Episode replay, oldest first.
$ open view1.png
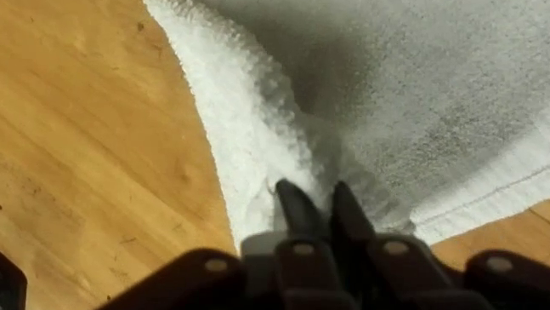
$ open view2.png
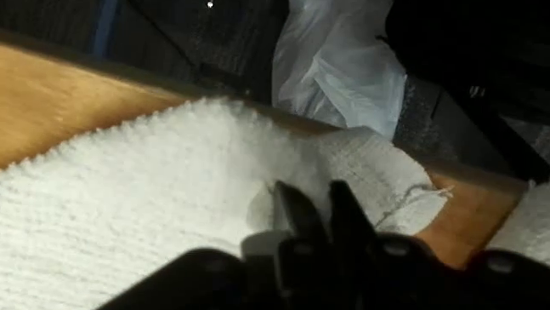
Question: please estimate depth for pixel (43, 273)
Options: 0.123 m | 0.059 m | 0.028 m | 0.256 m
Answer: 0.256 m

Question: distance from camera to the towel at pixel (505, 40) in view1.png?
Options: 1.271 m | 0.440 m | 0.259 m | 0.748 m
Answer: 0.259 m

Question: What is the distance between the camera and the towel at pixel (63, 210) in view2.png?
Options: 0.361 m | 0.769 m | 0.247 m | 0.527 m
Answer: 0.247 m

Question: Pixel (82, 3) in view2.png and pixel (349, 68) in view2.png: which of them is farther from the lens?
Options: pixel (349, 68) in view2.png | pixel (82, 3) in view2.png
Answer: pixel (82, 3) in view2.png

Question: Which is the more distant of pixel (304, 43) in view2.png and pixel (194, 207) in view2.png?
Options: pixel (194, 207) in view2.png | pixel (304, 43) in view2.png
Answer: pixel (304, 43) in view2.png

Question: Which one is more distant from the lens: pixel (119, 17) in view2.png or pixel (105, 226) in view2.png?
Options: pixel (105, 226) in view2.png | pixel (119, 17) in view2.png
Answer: pixel (119, 17) in view2.png

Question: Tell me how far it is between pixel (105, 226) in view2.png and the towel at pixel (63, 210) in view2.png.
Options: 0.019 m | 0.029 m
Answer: 0.019 m

